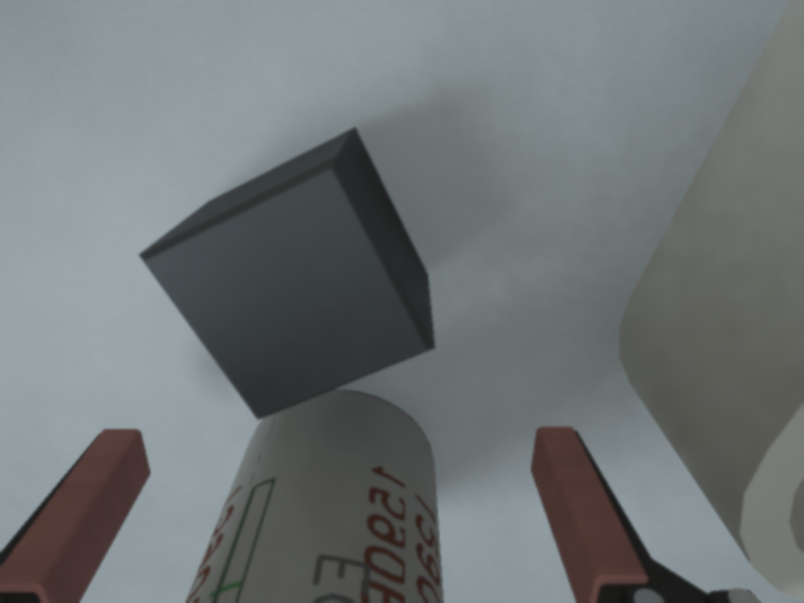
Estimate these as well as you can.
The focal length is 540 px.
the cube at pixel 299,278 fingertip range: 5.3 centimetres
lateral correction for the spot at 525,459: right
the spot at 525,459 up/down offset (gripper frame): down by 2.2 centimetres
